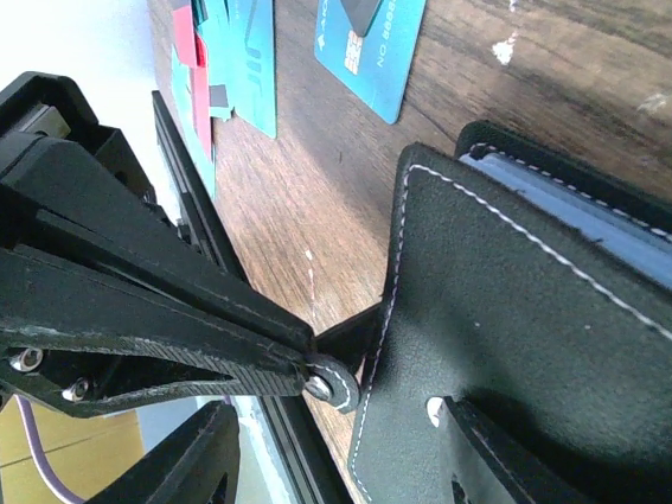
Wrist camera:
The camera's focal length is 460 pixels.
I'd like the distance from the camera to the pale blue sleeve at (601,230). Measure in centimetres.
About 6.5 centimetres
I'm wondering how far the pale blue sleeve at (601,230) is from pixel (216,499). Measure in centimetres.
About 7.9 centimetres
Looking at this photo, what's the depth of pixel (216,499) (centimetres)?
About 8.4 centimetres
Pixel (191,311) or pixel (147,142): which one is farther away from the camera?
Pixel (147,142)
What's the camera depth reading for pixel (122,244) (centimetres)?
About 10.1 centimetres
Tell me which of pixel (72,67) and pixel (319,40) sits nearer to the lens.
Pixel (319,40)
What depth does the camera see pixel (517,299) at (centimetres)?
About 7.0 centimetres
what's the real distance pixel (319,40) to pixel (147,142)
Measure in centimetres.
About 55.4 centimetres
